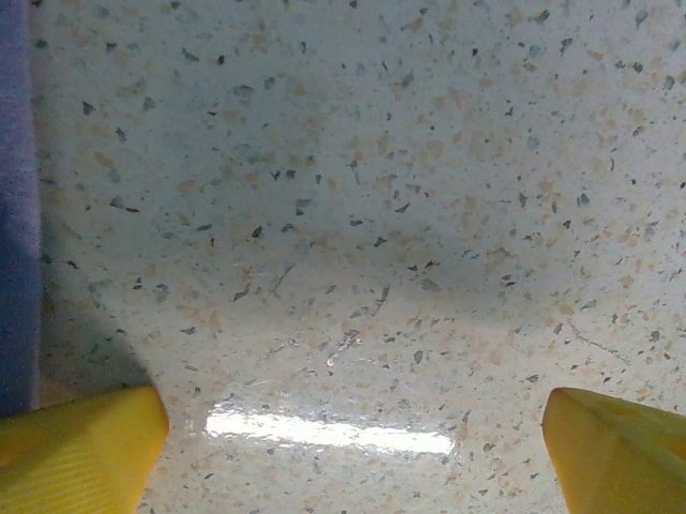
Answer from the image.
Q1. left or right of the jaws: the purple shirt at (15, 193)
A1. Left.

Q2. In image space from the wrist cam, does the gripper go up or down toward the purple shirt at (15, 193)?
A2. Up.

